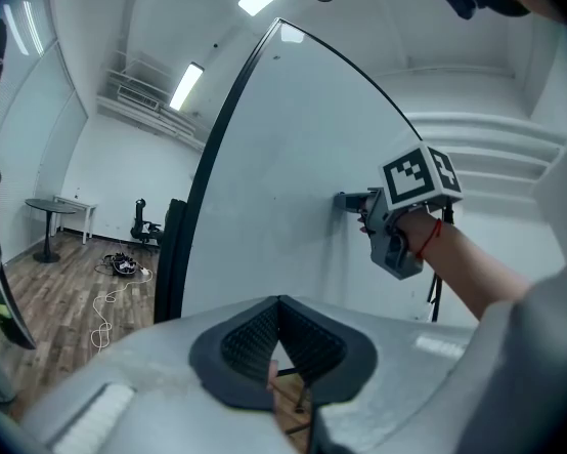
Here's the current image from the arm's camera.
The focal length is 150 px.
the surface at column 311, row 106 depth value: 269 mm.
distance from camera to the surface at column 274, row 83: 231 mm.
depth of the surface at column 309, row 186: 276 mm.
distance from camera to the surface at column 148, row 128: 2309 mm.
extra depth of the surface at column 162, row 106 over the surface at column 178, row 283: 1828 mm.
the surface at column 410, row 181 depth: 143 mm.
